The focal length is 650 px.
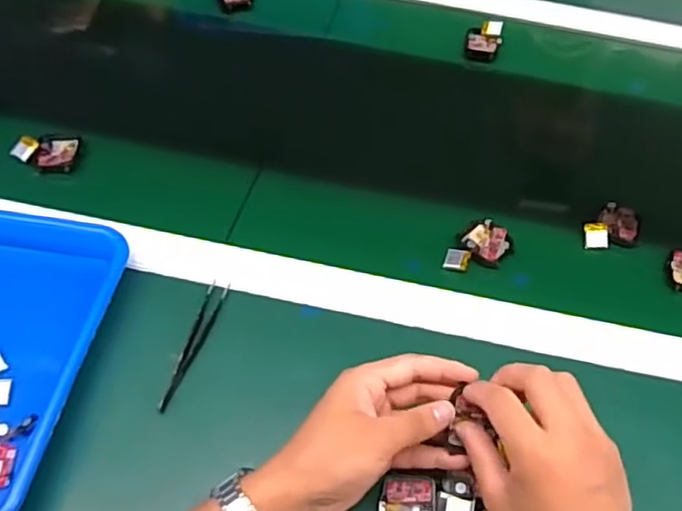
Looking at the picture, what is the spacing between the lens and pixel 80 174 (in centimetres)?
64.0

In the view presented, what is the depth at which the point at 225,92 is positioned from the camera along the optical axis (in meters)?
1.263

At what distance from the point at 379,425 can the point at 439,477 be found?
0.086 meters

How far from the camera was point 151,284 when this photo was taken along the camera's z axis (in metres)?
0.532

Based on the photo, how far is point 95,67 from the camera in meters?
1.226

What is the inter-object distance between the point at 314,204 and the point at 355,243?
0.074 meters

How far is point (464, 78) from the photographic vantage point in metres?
1.067

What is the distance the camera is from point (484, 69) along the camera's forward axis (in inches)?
28.77

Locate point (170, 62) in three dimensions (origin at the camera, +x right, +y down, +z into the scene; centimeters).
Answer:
(-29.2, -33.5, 124.6)

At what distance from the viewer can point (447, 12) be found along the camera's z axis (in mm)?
756

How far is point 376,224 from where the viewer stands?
34.63 inches

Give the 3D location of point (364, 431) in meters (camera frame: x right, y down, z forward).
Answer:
(0.015, 0.106, 0.378)

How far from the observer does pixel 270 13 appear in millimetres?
780

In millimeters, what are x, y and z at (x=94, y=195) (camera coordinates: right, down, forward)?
(-224, -52, 651)
